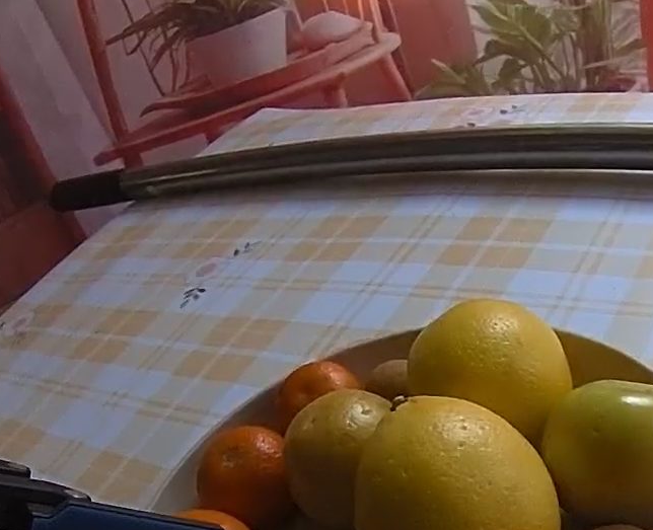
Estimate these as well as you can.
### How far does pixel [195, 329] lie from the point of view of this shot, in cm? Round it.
about 45 cm

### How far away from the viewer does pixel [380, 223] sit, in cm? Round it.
about 48 cm

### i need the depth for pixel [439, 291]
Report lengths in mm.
about 385 mm

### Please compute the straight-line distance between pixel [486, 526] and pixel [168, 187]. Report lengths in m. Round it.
about 0.54 m

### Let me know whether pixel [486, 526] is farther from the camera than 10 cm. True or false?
true

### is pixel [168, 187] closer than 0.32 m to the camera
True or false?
false

